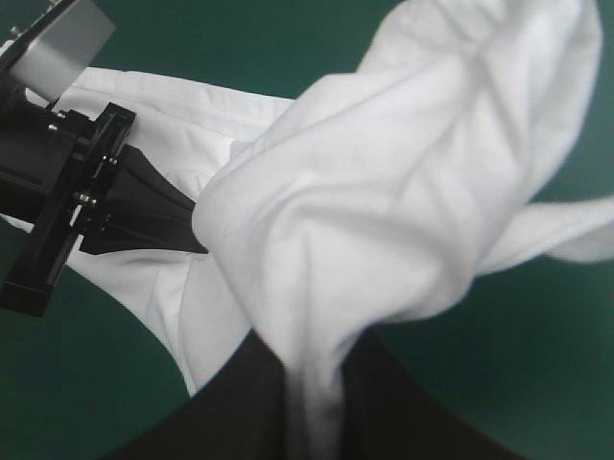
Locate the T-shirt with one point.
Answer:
(404, 201)

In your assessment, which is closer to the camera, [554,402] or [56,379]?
[554,402]

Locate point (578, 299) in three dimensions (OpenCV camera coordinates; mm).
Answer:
(120, 40, 211)

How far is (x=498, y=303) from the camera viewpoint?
227 millimetres

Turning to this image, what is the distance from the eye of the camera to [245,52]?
1.058 ft

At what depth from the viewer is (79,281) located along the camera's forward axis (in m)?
0.367

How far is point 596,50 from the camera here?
21.9cm

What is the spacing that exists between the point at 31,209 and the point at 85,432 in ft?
0.698

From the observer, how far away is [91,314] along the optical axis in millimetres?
358

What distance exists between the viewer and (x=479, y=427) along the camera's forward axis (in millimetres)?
223

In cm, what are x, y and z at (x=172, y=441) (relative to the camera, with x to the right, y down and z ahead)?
(-1.7, 3.0, 6.2)

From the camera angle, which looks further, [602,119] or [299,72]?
[299,72]

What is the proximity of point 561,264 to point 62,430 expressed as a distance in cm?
35.8

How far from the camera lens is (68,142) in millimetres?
211

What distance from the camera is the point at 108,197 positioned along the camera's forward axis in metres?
0.226

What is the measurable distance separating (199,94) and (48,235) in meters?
0.163

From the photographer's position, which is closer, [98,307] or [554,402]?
[554,402]
